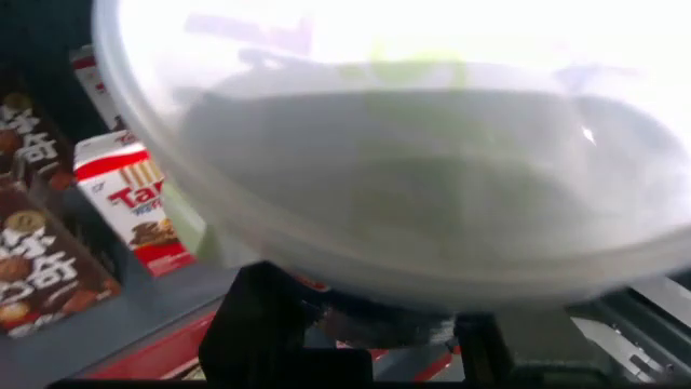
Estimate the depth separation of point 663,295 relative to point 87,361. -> 160 mm.
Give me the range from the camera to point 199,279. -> 346 mm.
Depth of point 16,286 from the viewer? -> 267 mm.
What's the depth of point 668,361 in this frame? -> 415 mm.
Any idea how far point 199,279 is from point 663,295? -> 566 mm.
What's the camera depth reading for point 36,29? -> 361 mm.
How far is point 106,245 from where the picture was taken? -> 367 mm.
